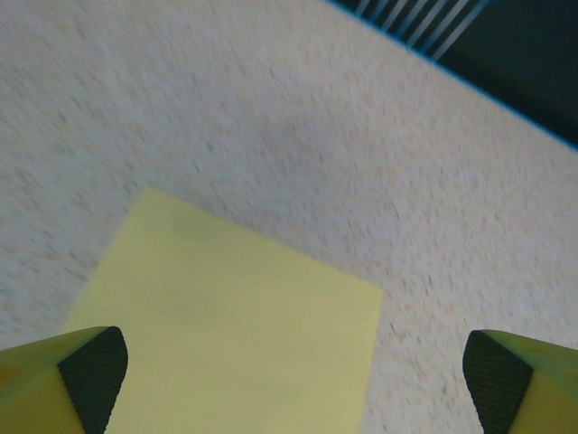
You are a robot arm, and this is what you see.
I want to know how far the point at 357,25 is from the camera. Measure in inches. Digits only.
15.8
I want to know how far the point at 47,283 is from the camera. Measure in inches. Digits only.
8.1
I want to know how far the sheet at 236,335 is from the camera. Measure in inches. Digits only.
9.0
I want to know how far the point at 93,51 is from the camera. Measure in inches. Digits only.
10.8
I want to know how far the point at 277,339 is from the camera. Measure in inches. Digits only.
9.3
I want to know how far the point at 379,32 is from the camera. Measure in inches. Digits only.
16.2
